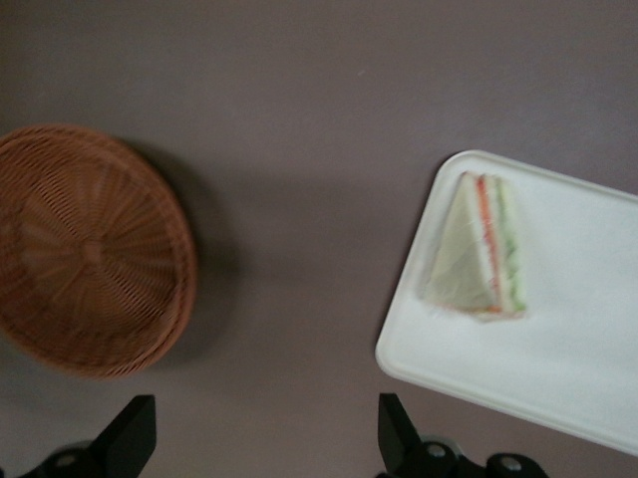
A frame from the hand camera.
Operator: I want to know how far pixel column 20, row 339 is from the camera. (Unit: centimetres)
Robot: 46.4
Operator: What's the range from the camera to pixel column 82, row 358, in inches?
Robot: 18.4
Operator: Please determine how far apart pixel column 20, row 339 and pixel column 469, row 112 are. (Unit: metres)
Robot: 0.575
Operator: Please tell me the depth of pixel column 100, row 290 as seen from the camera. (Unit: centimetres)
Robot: 47.8
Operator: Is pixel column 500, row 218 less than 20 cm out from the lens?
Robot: no
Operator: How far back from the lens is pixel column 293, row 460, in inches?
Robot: 20.0
